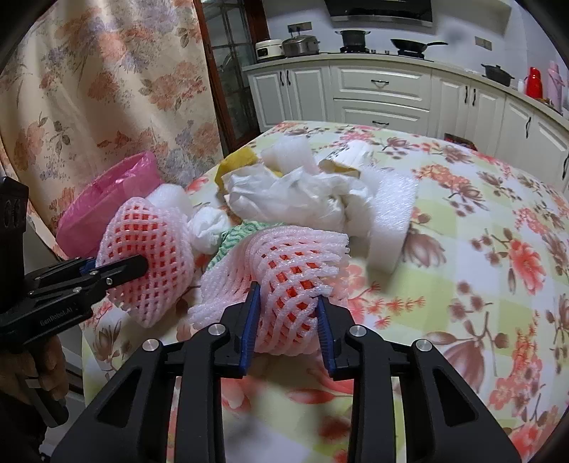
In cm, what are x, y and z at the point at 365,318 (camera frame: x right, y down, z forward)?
(6.0, 6.4, 15.2)

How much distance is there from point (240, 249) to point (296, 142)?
188 millimetres

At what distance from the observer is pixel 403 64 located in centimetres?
95.0

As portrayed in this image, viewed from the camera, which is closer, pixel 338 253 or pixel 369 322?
pixel 338 253

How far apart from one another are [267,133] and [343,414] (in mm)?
517

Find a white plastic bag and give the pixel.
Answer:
[285, 199]

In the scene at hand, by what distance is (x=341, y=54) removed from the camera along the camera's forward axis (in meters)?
1.098

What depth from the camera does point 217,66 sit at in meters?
1.492

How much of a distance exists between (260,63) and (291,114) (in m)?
0.543

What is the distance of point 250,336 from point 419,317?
0.444 ft

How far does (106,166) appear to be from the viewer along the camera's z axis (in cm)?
38.9

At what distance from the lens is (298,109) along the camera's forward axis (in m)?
1.612

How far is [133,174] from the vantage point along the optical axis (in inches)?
10.69

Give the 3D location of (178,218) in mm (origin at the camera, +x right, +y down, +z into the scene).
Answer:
(-98, -16, 183)

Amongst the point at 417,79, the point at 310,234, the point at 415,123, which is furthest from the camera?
the point at 415,123

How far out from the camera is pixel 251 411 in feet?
0.380

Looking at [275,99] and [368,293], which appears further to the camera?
[275,99]

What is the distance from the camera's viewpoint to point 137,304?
5.84 inches

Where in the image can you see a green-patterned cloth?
[245,232]
